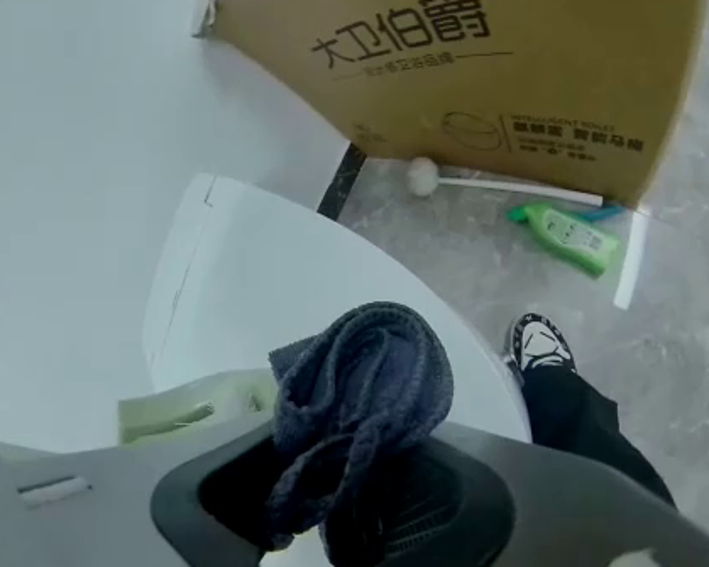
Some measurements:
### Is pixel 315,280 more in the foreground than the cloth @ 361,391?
no

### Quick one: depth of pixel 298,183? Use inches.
29.6 inches, roughly.

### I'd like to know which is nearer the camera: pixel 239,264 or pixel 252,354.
Pixel 252,354 is in front.

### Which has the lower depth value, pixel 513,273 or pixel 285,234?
Going with pixel 285,234.

